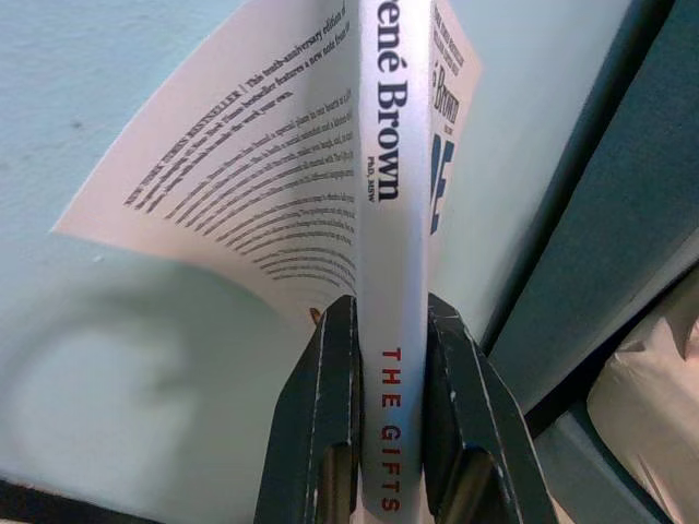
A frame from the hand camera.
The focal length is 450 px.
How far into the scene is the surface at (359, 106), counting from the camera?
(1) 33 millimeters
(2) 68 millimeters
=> (2) 68 millimeters
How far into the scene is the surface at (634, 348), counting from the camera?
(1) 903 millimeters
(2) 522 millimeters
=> (2) 522 millimeters
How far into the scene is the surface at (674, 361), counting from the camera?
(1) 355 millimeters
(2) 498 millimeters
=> (2) 498 millimeters
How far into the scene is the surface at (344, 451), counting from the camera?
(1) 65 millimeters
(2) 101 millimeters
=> (1) 65 millimeters
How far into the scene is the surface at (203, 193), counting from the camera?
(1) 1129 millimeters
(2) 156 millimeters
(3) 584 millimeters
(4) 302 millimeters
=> (2) 156 millimeters
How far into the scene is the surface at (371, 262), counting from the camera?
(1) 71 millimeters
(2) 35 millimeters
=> (1) 71 millimeters
